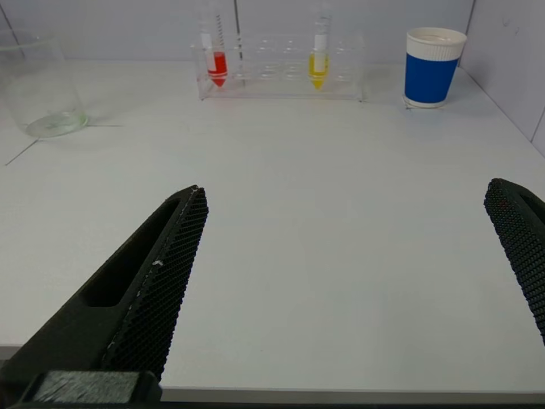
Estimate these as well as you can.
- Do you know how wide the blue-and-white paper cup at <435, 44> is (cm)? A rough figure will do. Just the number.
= 6
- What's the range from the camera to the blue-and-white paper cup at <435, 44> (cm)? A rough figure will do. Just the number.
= 46
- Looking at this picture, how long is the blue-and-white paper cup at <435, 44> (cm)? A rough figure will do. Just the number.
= 11
